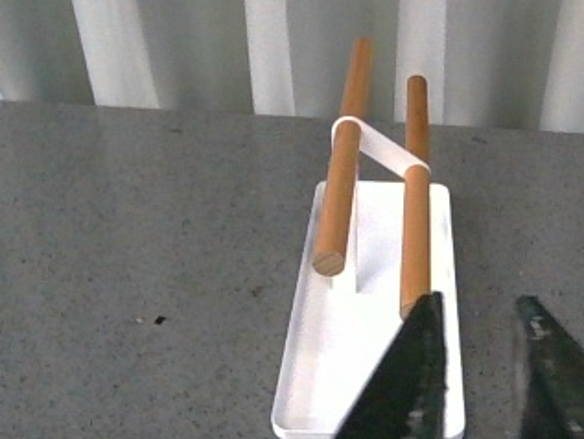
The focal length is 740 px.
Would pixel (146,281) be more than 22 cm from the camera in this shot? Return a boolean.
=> True
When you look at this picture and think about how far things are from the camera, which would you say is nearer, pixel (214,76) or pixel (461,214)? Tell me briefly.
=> pixel (461,214)
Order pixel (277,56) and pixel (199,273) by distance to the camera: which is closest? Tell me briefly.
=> Pixel (199,273), it seems.
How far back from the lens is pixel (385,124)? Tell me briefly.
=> About 71.2 cm.
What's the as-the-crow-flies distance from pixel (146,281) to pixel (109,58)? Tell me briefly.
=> Best guess: 27.6 cm.
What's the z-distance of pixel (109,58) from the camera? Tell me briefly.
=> Estimated at 71.7 cm.
